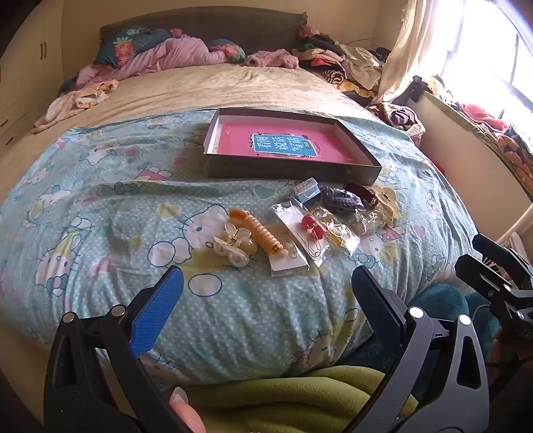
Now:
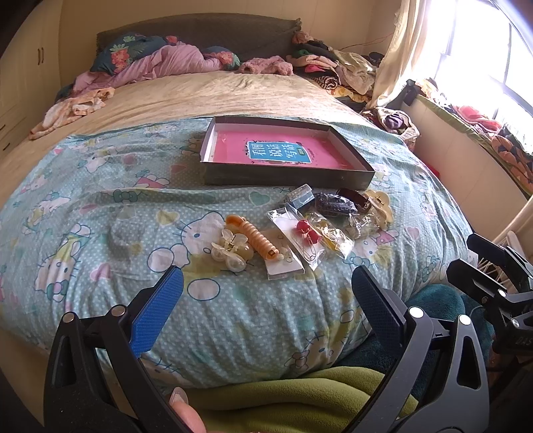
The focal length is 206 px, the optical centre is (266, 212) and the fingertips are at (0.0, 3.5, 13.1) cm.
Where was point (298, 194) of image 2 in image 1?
[303, 188]
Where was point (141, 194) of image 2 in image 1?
[142, 186]
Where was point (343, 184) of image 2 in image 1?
[349, 179]
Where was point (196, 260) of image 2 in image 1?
[198, 255]
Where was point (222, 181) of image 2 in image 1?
[226, 173]
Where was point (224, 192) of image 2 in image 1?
[227, 185]
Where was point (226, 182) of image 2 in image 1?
[230, 174]
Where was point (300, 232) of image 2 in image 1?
[305, 228]
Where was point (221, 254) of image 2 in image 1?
[223, 249]
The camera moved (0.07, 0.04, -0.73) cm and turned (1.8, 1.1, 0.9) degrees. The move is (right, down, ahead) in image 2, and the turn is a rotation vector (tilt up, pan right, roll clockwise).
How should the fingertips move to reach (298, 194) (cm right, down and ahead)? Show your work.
In image 1: (303, 188)
Lens distortion: small
With the camera's turn undone = (303, 188) rotated by (-1.8, -1.1, -0.9) degrees = (298, 194)
Disparity in x = 298 - 298 = 0 px, too small to triangulate
Depth by eye: about 27.8 cm
Right of the camera = (x - centre x) * depth / focal length = (298 - 266) * 27.8 / 206 = 4.3 cm
Down from the camera = (y - centre y) * depth / focal length = (194 - 212) * 27.8 / 206 = -2.4 cm
Offset = (right, down, depth) - fingertips = (4.3, -2.4, 27.8) - (0.0, 3.5, 13.1) = (4.3, -5.9, 14.7) cm
Would the fingertips close on that exact spot? no
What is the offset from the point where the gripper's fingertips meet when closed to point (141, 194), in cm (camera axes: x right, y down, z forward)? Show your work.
In image 1: (142, 186)
Lens distortion: too large to triangulate
Depth by eye: about 25.3 cm
Right of the camera: about -17.9 cm
Down from the camera: about -2.7 cm
Offset = (right, down, depth) - fingertips = (-17.9, -2.7, 25.3) - (0.0, 3.5, 13.1) = (-17.9, -6.2, 12.2) cm
Would the fingertips close on that exact spot? no
